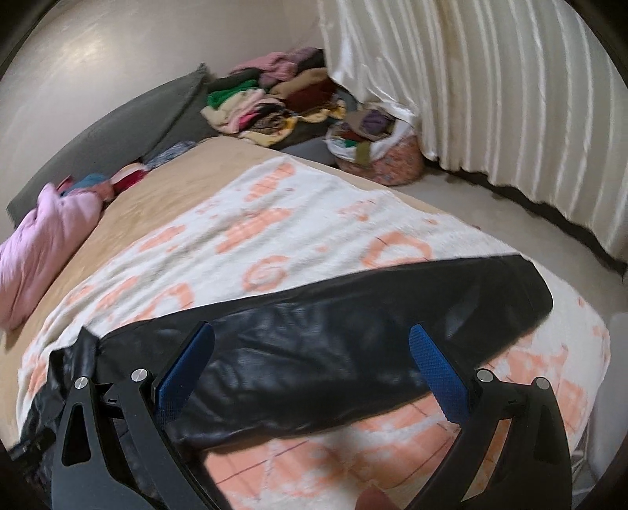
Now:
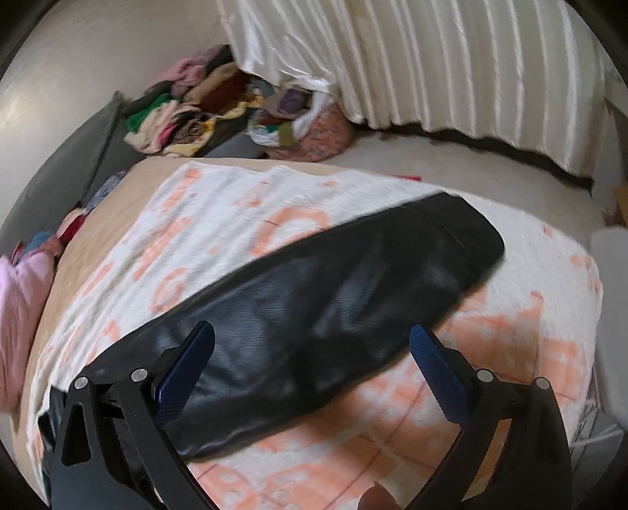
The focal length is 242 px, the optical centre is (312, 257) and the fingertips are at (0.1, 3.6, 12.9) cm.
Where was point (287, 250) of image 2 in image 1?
[404, 270]
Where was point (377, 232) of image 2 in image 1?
[477, 275]
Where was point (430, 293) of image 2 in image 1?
[503, 327]
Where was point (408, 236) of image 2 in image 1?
[497, 282]
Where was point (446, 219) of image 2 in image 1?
[521, 276]
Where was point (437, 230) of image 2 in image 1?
[514, 283]
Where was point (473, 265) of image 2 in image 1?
[532, 315]
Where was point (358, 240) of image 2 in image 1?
[462, 277]
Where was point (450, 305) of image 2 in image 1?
[511, 340]
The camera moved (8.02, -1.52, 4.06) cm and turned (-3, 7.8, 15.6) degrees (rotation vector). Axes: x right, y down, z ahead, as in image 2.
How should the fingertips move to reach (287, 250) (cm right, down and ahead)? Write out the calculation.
Same point in image 1: (404, 270)
Lens distortion: too large to triangulate
Depth by eye: about 18.5 cm
Right of the camera = (x - centre x) * depth / focal length = (287 - 312) * 18.5 / 242 = -1.9 cm
Down from the camera = (y - centre y) * depth / focal length = (250 - 257) * 18.5 / 242 = -0.5 cm
From the fingertips = (right, down, depth) - fingertips = (-1.9, -0.5, 18.5) - (0.1, 3.6, 12.9) = (-2.0, -4.1, 5.6) cm
Between the fingers? no
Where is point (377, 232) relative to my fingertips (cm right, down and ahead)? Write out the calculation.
Same point in image 1: (477, 275)
Lens distortion: too large to triangulate
Depth by eye: about 16.9 cm
Right of the camera = (x - centre x) * depth / focal length = (377 - 312) * 16.9 / 242 = 4.5 cm
Down from the camera = (y - centre y) * depth / focal length = (232 - 257) * 16.9 / 242 = -1.7 cm
From the fingertips = (right, down, depth) - fingertips = (4.5, -1.7, 16.9) - (0.1, 3.6, 12.9) = (4.4, -5.3, 4.0) cm
Between the fingers? no
